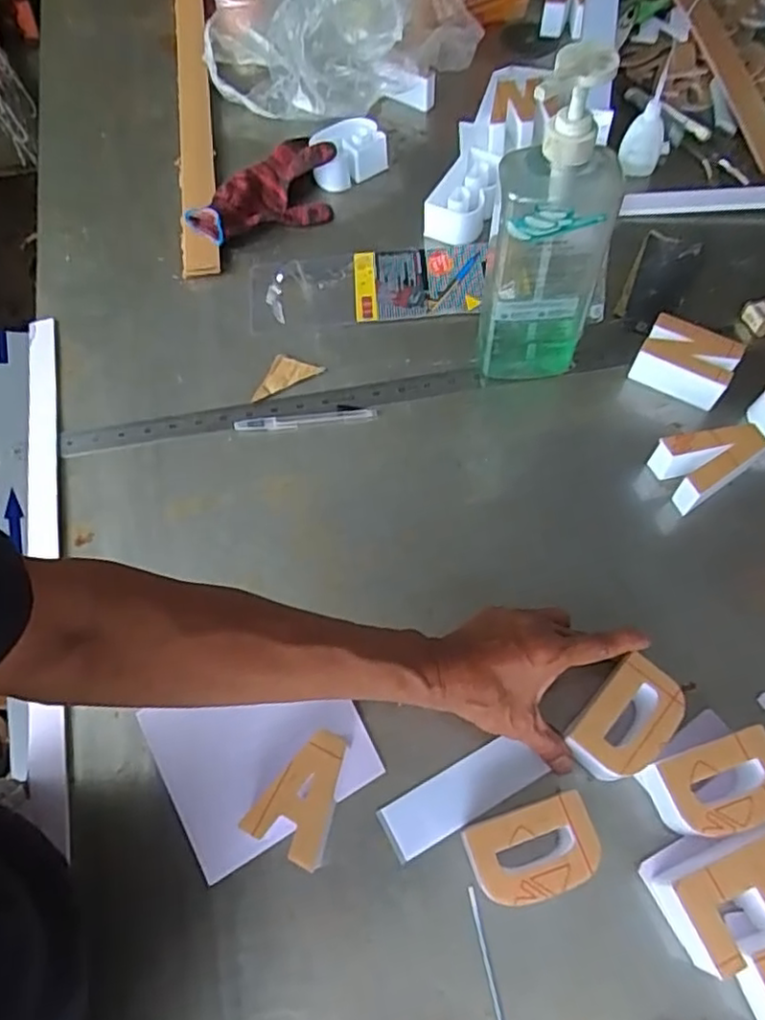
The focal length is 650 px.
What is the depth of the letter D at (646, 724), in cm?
48.1
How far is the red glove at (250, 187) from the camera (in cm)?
74.9
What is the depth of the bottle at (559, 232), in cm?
53.4
